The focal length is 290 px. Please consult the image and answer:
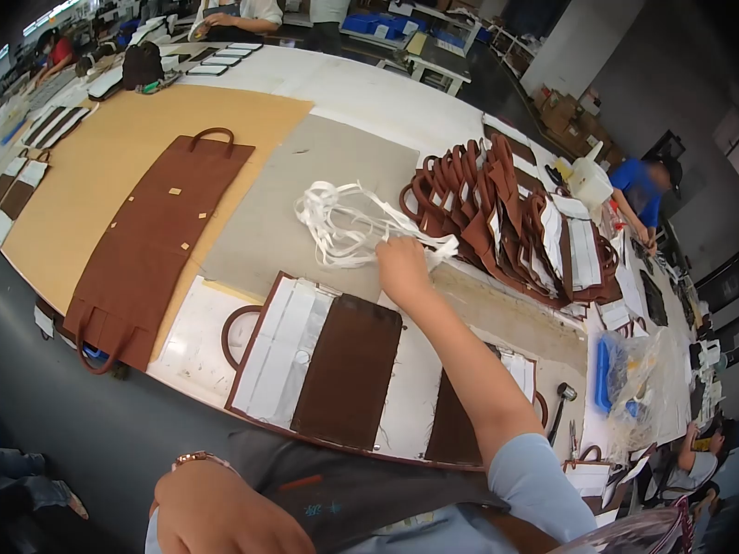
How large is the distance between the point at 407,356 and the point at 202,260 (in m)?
0.384

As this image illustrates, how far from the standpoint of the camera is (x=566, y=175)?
3.110 feet

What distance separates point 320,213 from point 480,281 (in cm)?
35.4

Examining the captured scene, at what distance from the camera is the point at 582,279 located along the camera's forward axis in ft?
1.831

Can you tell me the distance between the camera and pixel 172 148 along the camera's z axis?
51.1cm

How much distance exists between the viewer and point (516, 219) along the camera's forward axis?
20.40 inches

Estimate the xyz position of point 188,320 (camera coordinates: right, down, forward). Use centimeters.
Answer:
(-28.5, 6.8, 38.1)

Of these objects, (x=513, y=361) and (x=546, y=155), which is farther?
(x=546, y=155)

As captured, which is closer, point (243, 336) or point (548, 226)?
point (243, 336)

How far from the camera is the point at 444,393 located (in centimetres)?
43.1

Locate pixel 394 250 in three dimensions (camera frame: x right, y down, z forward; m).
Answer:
(0.039, -0.041, 0.431)

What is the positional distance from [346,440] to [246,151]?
0.618 metres

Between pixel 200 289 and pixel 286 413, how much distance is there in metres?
0.240

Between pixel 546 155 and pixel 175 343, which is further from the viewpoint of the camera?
pixel 546 155

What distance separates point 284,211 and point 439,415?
17.89 inches

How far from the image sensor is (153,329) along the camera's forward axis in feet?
1.129

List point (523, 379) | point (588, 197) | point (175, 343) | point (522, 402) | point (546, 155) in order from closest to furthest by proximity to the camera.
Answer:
point (522, 402) → point (175, 343) → point (523, 379) → point (588, 197) → point (546, 155)

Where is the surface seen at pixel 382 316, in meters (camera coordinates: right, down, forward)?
(0.021, 0.064, 0.466)

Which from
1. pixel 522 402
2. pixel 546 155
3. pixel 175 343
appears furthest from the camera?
pixel 546 155

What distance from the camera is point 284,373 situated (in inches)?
14.88

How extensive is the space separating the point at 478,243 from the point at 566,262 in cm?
26.5

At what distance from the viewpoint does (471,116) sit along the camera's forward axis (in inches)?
36.55

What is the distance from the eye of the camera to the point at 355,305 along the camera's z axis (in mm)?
465
